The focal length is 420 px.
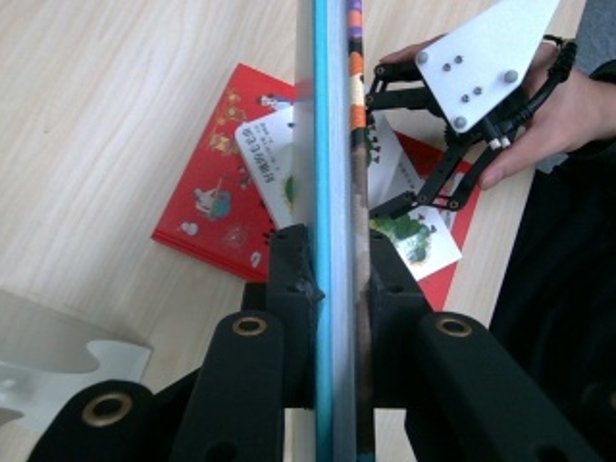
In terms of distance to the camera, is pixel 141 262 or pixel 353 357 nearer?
pixel 353 357

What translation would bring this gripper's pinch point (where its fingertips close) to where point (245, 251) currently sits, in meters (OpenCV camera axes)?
(-0.056, 0.009, 0.228)

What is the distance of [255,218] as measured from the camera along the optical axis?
0.347 m

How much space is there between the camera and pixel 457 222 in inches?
14.71

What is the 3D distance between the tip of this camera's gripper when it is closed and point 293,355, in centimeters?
3.9

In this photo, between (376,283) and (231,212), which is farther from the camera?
(231,212)

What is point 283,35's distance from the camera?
1.299ft

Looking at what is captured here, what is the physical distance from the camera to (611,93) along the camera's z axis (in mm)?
315

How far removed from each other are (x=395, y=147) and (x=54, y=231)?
0.963 ft

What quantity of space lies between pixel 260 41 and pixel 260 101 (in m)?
0.068

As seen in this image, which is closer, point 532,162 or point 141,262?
point 532,162

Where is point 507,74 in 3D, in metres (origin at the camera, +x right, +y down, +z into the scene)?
(0.107, -0.084, 0.228)

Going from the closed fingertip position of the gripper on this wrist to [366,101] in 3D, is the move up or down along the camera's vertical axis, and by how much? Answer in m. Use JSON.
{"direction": "up", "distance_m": 0.106}

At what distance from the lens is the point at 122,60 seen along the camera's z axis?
36.8 cm

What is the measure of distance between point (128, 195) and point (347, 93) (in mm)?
302

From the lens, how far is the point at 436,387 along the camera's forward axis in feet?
0.211

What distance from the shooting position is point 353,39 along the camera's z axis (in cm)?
9.4

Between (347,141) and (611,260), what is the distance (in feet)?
1.505

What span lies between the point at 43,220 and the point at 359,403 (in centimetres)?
34.6

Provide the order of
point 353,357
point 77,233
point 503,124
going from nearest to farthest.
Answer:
point 353,357 → point 503,124 → point 77,233

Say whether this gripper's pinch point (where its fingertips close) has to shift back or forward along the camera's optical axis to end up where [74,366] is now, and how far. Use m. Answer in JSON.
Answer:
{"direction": "forward", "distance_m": 0.078}

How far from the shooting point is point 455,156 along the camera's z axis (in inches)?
11.64

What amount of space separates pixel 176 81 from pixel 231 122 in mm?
68

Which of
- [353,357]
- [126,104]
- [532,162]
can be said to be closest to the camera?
[353,357]

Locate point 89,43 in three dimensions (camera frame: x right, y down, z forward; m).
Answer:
(-0.198, -0.170, 0.367)

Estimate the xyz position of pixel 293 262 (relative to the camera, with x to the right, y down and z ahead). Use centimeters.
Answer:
(-0.3, 0.7, 8.9)

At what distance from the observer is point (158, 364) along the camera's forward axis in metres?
0.325
